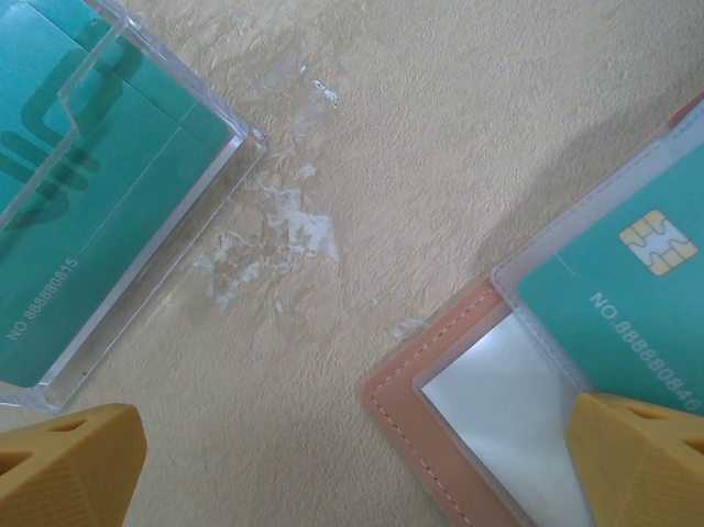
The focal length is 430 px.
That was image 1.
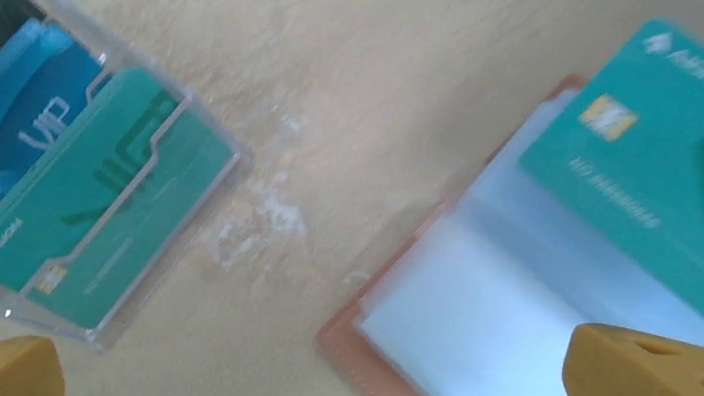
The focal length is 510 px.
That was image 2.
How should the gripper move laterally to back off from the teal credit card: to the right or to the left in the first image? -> left
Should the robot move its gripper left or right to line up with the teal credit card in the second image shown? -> left
